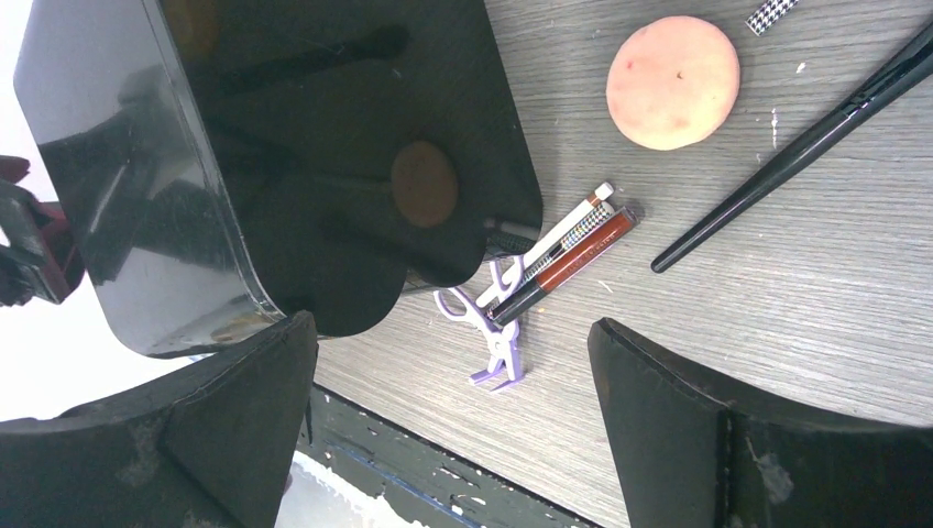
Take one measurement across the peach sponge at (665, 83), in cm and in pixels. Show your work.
Real span ≈ 5.9 cm
Edges: (606, 83), (739, 83)
Span in the image = 739 − 606 = 133 px
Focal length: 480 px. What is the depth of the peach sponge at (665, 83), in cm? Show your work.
Depth = focal length × real span ÷ span in the image = 480 × 5.9 ÷ 133 = 21.3 cm
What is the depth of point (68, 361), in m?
0.685
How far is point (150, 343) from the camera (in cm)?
22.5
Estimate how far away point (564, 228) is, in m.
0.279
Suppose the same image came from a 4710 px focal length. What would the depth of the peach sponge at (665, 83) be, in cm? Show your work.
Depth = focal length × real span ÷ span in the image = 4710 × 5.9 ÷ 133 = 208.9 cm
